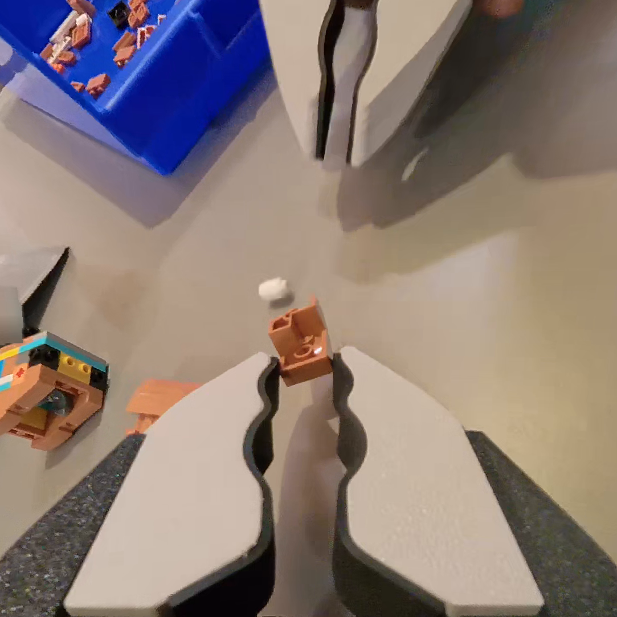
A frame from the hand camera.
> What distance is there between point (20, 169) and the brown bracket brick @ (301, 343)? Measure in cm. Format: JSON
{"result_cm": 32.4}
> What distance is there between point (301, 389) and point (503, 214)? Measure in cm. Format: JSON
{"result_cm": 9.3}
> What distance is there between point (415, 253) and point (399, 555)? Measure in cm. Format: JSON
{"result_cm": 12.7}
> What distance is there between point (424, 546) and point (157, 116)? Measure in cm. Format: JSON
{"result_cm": 22.9}
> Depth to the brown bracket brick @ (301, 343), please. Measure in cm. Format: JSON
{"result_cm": 14.7}
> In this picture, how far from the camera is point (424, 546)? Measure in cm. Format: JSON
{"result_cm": 6.6}
